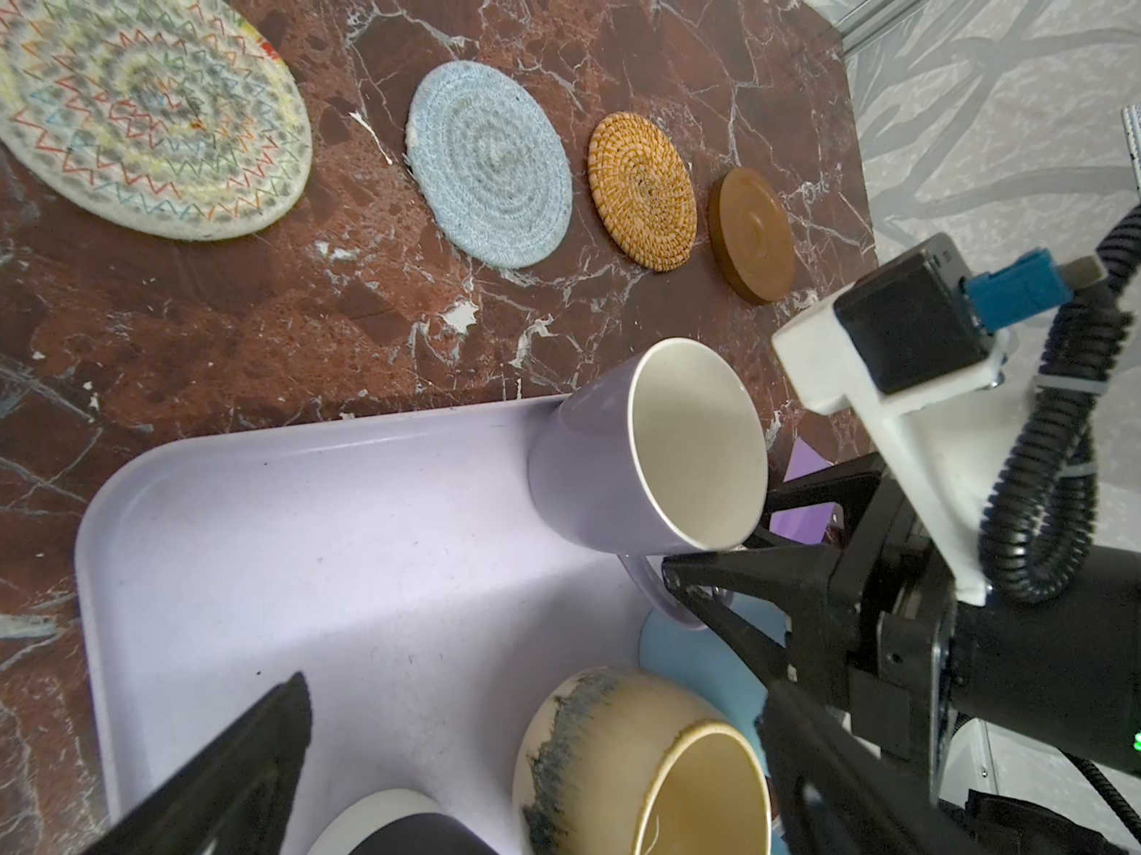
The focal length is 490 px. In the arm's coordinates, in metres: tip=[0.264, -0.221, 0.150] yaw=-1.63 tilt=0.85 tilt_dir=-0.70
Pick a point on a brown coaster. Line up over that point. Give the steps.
Brown coaster: at (750, 237)
Where the gripper would land: (344, 616)
Error right in the picture ≈ 0.306 m
Error up in the picture ≈ 0.256 m
Picture right, in the arm's axes = (cos(yaw), sin(yaw)) = (cos(-1.63), sin(-1.63)) = (-0.059, -0.998)
Picture up, in the arm's axes = (-sin(yaw), cos(yaw)) = (0.998, -0.059)
Move = error right × picture right + error up × picture up = 0.306 × (-0.059, -0.998) + 0.256 × (0.998, -0.059) = (0.237, -0.320) m
New position = tip + move = (0.264, -0.221) + (0.237, -0.320) = (0.501, -0.541) m
Length of the move = √(0.237² + (-0.320)²) = 0.398 m
Already lined up (within 0.02 m)? 0.398 ≥ 0.02, so no
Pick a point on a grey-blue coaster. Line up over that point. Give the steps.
Grey-blue coaster: at (485, 155)
Where the gripper would land: (344, 616)
Error right in the picture ≈ 0.059 m
Error up in the picture ≈ 0.223 m
Picture right, in the arm's axes = (cos(yaw), sin(yaw)) = (cos(-1.63), sin(-1.63)) = (-0.059, -0.998)
Picture up, in the arm's axes = (-sin(yaw), cos(yaw)) = (0.998, -0.059)
Move = error right × picture right + error up × picture up = 0.059 × (-0.059, -0.998) + 0.223 × (0.998, -0.059) = (0.219, -0.072) m
New position = tip + move = (0.264, -0.221) + (0.219, -0.072) = (0.483, -0.293) m
Length of the move = √(0.219² + (-0.072)²) = 0.231 m
Already lined up (within 0.02 m)? 0.231 ≥ 0.02, so no
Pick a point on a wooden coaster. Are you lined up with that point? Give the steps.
Wooden coaster: at (640, 179)
Where the gripper would land: (344, 616)
Error right in the picture ≈ 0.182 m
Error up in the picture ≈ 0.259 m
Picture right, in the arm's axes = (cos(yaw), sin(yaw)) = (cos(-1.63), sin(-1.63)) = (-0.059, -0.998)
Picture up, in the arm's axes = (-sin(yaw), cos(yaw)) = (0.998, -0.059)
Move = error right × picture right + error up × picture up = 0.182 × (-0.059, -0.998) + 0.259 × (0.998, -0.059) = (0.248, -0.197) m
New position = tip + move = (0.264, -0.221) + (0.248, -0.197) = (0.512, -0.418) m
Length of the move = √(0.248² + (-0.197)²) = 0.317 m
Lined up (within 0.02 m)? 0.317 ≥ 0.02, so no
